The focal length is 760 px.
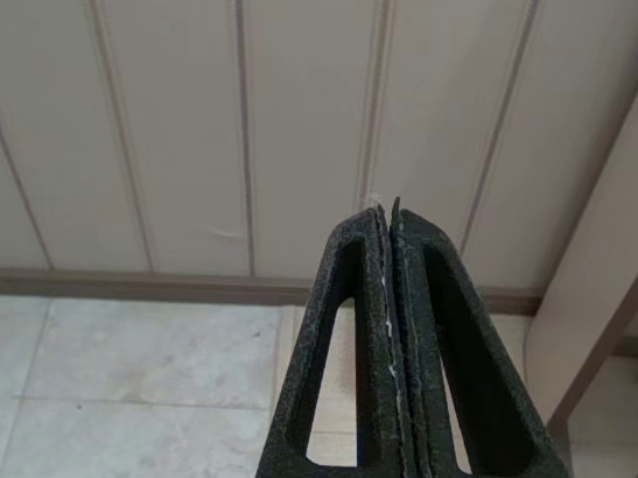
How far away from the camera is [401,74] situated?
68.3 centimetres

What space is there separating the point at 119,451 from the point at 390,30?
1.683 feet

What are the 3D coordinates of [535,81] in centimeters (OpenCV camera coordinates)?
(19.5, -14.1, 68.6)

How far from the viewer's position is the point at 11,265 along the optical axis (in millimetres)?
906

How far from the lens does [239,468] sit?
81.8 cm

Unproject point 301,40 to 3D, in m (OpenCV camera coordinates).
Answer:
(-0.013, -0.169, 0.660)

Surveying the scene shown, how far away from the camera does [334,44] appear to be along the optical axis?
66.3 centimetres

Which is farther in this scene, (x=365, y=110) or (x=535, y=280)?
(x=535, y=280)

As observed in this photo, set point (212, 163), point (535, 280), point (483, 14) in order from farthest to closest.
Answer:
1. point (535, 280)
2. point (212, 163)
3. point (483, 14)

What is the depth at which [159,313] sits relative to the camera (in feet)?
3.03

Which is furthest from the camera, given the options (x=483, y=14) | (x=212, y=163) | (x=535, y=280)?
(x=535, y=280)

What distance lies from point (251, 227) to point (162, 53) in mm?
242

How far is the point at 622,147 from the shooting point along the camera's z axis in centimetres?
71.2

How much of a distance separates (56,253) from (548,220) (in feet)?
1.82

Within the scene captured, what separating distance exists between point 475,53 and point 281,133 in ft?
0.64

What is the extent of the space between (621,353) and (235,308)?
1.541ft

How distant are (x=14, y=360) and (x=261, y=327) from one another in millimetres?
286

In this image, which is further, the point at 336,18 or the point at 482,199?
the point at 482,199

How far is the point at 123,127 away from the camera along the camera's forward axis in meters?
0.74

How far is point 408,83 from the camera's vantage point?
69.2 centimetres

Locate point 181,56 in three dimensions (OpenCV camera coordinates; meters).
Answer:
(-0.119, -0.159, 0.675)

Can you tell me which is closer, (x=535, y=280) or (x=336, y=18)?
(x=336, y=18)

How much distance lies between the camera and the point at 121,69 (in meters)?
0.68
